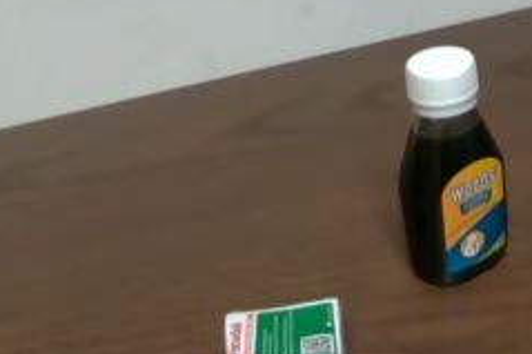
* **the small dark bottle at x=452, y=163 width (real):** 4 cm
* **the small dark bottle at x=452, y=163 range from camera:** 32 cm
